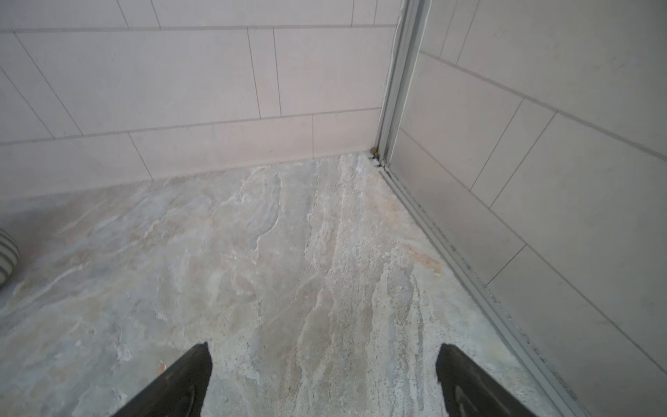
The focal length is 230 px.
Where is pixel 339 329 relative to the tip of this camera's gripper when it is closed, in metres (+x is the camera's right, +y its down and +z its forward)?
(0.020, 0.055, 0.159)

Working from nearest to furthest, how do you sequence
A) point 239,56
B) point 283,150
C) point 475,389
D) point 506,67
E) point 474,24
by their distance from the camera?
point 475,389
point 506,67
point 474,24
point 239,56
point 283,150

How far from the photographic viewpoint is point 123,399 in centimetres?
20.7

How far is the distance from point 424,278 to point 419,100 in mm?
289

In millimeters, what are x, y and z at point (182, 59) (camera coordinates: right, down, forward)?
(-200, -224, 338)

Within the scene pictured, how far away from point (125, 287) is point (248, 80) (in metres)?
0.326

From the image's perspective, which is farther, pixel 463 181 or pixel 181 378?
pixel 463 181

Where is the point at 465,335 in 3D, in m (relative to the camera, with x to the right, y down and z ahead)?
(0.156, 0.111, 0.252)

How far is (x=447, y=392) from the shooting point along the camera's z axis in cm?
8.4

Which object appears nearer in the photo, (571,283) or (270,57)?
(571,283)

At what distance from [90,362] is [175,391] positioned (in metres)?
0.247

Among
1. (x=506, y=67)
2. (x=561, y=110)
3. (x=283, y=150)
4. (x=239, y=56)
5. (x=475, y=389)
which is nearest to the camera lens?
(x=475, y=389)

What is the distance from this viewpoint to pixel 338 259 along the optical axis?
31.3cm

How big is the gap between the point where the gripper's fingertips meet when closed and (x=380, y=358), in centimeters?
17.1

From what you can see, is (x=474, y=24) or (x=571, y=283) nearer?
(x=571, y=283)

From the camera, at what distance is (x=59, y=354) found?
22.9 cm

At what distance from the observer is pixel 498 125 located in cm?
28.6

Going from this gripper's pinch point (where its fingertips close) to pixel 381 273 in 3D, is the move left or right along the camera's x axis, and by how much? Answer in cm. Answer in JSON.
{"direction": "right", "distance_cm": 7.8}

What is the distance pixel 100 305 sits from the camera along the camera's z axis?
0.263 m

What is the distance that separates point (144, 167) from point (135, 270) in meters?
0.214

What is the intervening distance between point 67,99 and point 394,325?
1.713 feet

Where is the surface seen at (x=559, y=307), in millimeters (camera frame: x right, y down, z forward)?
(261, 83, 256)

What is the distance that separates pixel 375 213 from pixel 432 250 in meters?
0.096

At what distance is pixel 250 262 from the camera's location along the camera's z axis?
1.005ft

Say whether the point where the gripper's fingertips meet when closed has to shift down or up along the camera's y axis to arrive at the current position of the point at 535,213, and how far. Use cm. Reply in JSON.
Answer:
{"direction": "up", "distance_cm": 6.3}

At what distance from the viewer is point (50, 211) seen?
1.173 ft

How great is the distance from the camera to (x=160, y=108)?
1.215ft
